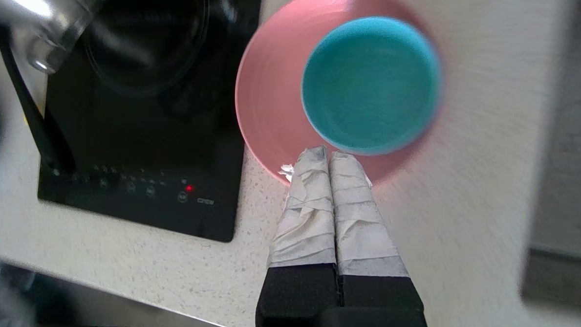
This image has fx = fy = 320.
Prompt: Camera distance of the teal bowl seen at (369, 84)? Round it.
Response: 0.31m.

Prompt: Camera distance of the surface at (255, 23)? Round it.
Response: 0.36m.

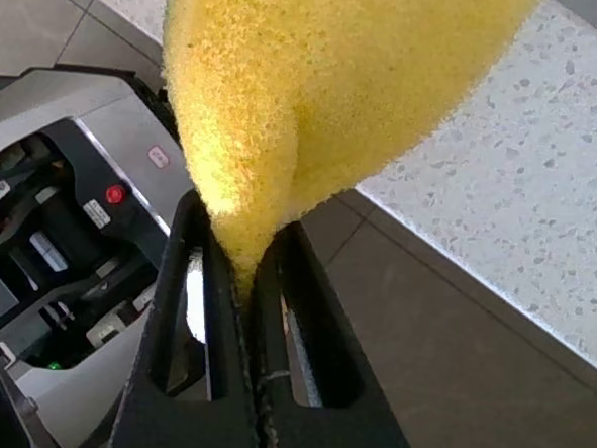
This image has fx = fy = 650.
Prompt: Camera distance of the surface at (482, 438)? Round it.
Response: 1.40m.

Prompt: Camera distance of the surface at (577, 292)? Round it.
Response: 0.30m.

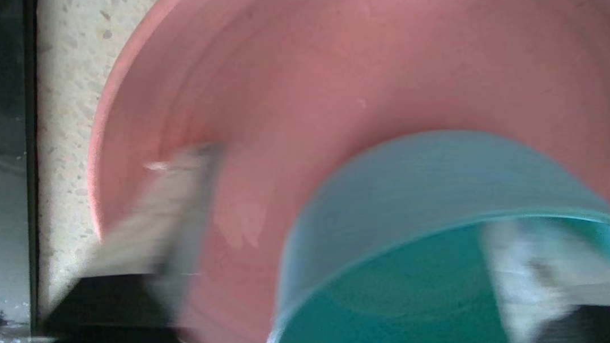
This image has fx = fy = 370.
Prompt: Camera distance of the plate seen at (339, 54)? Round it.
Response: 0.11m.

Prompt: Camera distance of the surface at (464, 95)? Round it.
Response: 0.12m.

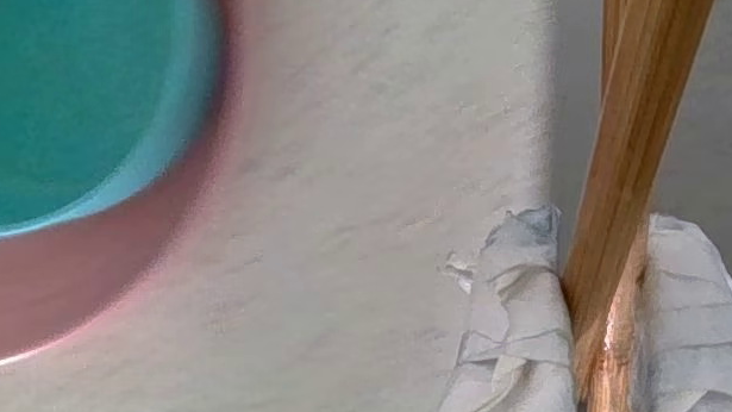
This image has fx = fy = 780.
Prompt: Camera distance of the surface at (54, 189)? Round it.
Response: 0.27m.

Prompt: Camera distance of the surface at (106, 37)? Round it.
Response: 0.27m.

